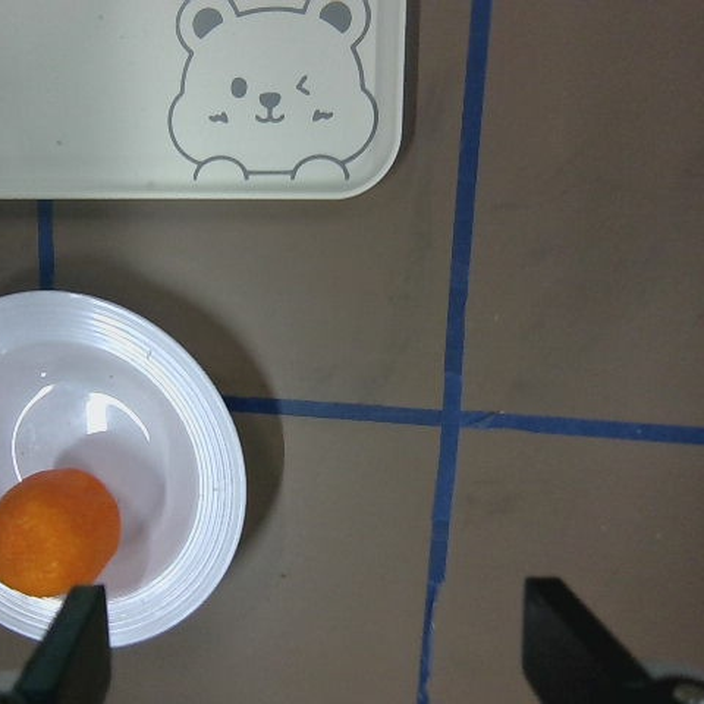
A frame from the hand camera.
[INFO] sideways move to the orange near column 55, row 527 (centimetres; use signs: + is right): -12.2
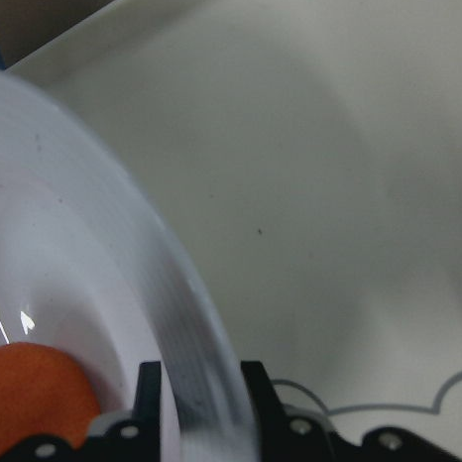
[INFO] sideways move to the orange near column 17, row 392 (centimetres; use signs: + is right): -7.0
